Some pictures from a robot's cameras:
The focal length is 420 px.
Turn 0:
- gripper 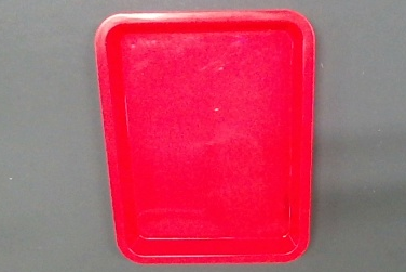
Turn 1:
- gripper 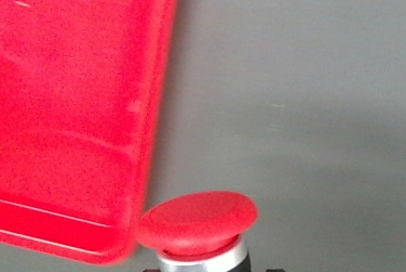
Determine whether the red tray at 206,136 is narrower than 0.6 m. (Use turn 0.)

yep

